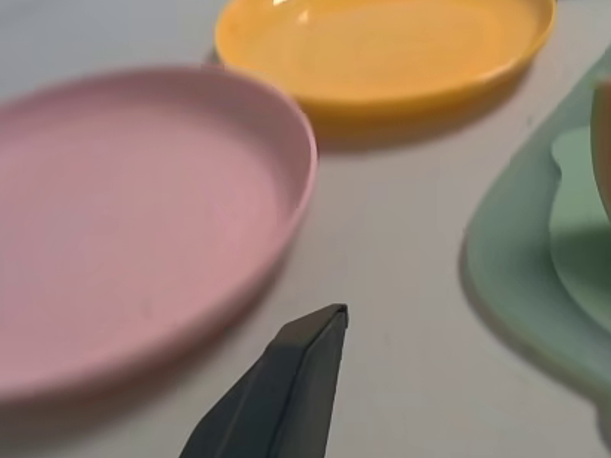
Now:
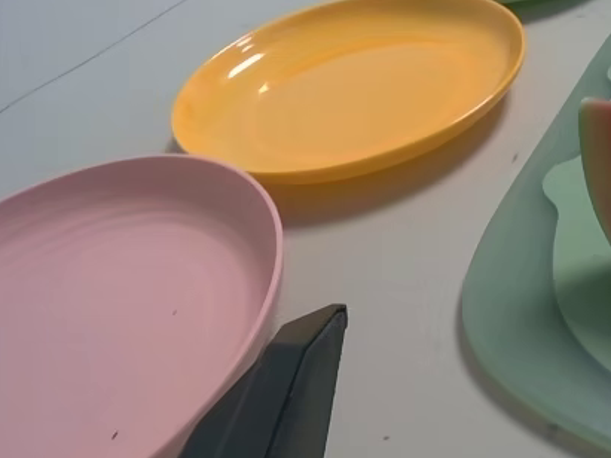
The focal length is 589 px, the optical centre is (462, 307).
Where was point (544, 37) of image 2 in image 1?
[573, 13]
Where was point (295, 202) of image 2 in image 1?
[324, 131]
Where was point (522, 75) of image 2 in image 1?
[547, 45]
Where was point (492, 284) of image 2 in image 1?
[496, 228]
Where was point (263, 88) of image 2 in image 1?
[304, 17]
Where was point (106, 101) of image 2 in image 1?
[145, 7]
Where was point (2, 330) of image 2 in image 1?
[49, 207]
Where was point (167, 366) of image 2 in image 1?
[201, 258]
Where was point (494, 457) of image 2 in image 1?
[479, 368]
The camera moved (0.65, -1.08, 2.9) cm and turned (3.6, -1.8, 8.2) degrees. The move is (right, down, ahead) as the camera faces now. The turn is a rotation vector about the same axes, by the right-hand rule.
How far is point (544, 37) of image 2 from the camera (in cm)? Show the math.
Match in image 1: (573, 13)
Lens distortion: small
Corrected for the turn = (573, 13) rotated by (-3.6, 1.8, -8.2) degrees = (549, 43)
Disparity in y = 43 − 37 = 6 px, too small to triangulate
Depth by eye ≈ 33.7 cm
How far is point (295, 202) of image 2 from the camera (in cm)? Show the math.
Match in image 1: (324, 131)
Lens distortion: small
Corrected for the turn = (324, 131) rotated by (-3.6, 1.8, -8.2) degrees = (325, 191)
Disparity in x = 325 − 295 = 30 px
Pixels from centre = 325 − 462 = -137 px
Depth = (focal length × move right − pixels from centre × move ahead) / disparity = (589 × 0.65 − (-137) × 2.9) / 30 = (382.85 − (-397.3)) / 30 = 780.15 / 30 = 26.0 cm
